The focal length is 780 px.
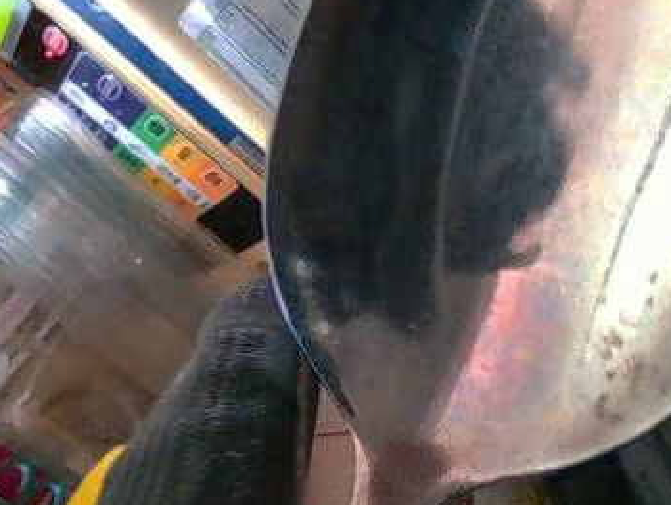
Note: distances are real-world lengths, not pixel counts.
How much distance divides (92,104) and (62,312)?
12.2cm

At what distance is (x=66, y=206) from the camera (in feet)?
1.331

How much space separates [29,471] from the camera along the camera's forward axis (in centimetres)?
49.1

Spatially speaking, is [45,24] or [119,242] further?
[119,242]

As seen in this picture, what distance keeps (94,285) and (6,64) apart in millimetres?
131

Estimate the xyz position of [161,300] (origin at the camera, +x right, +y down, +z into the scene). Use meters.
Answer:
(-0.098, 0.027, 0.437)

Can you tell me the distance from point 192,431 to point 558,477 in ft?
0.103

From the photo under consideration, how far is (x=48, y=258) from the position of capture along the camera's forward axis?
0.422 m

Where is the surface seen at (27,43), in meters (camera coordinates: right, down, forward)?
(-0.159, -0.107, 0.396)

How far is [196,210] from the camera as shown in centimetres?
43.4

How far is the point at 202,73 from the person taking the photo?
0.343 m

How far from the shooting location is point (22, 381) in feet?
1.443

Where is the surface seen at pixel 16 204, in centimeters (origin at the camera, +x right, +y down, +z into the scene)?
(-16.8, -2.5, 40.3)

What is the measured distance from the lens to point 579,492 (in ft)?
0.211

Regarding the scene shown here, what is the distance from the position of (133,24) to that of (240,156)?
7.8 centimetres

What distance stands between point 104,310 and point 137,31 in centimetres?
17.1

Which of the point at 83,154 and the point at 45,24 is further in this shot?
the point at 83,154

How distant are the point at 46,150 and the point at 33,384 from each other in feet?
0.446

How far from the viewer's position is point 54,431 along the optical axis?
0.445 metres

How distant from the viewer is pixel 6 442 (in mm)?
464
